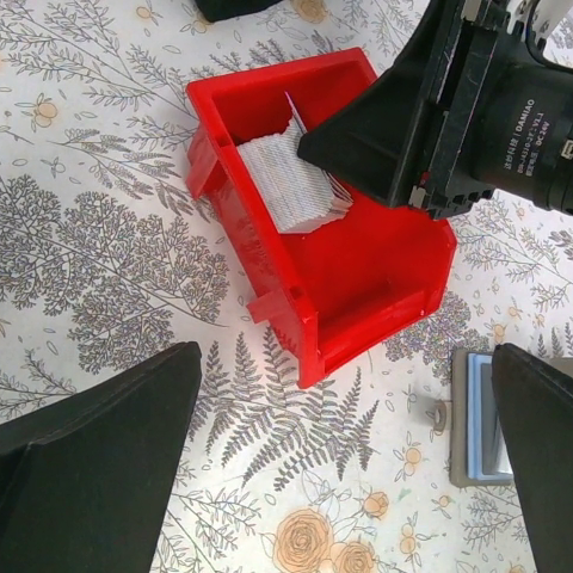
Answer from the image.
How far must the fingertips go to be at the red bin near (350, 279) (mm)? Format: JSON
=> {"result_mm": 228}
